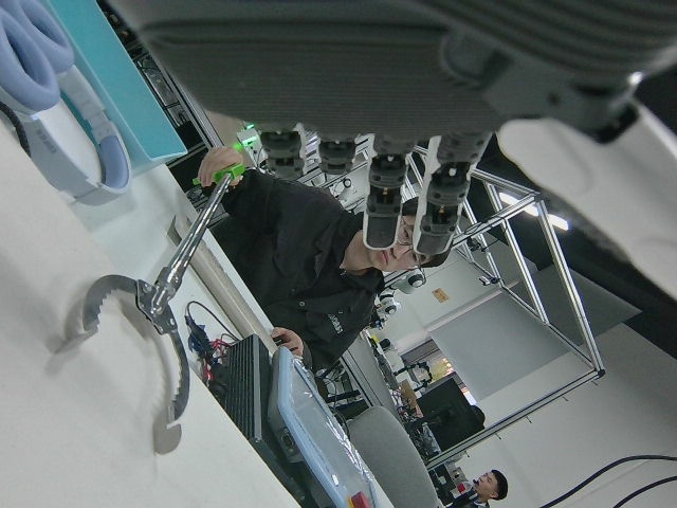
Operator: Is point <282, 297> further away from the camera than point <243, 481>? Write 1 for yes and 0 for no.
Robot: 1
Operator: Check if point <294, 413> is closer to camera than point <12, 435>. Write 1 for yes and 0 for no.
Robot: 0
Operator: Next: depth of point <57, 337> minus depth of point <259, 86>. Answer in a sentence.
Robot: Point <57, 337> is farther from the camera than point <259, 86> by 21.6 cm.
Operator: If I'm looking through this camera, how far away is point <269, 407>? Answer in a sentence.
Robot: In camera coordinates, point <269, 407> has a depth of 64.5 cm.
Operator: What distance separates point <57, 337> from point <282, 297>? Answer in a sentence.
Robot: The real-world distance between point <57, 337> and point <282, 297> is approximately 98.9 cm.
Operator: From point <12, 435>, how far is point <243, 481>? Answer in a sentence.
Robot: Measured in 3D, the distance from point <12, 435> to point <243, 481> is 25.9 cm.
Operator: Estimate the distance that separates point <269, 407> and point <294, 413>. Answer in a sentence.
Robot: The distance separating point <269, 407> and point <294, 413> is roughly 4.3 cm.
